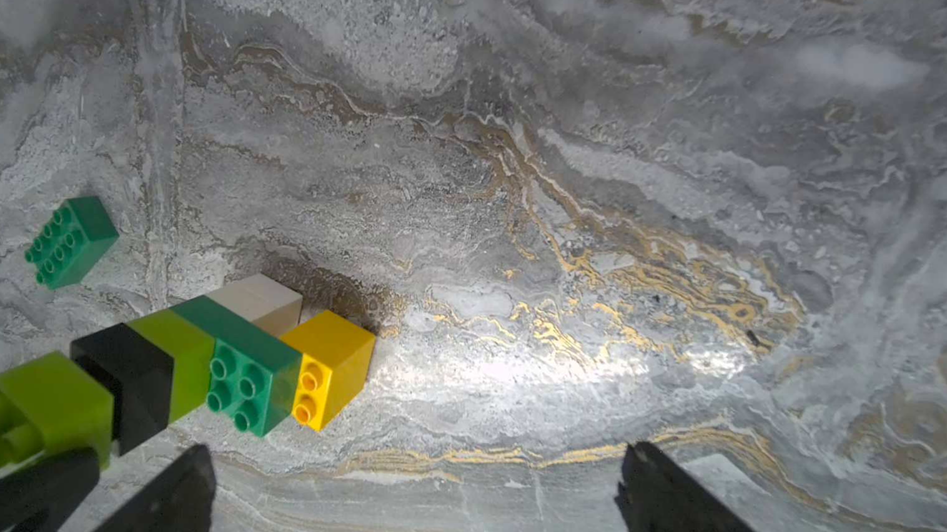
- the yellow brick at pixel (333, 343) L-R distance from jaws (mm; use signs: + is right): -46
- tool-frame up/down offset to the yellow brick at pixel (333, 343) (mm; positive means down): 48
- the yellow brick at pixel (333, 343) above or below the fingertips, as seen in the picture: above
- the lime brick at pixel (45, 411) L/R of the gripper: left
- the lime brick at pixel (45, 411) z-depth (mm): 138
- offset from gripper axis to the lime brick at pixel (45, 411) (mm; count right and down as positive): (-126, 24)
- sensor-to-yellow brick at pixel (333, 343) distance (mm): 202
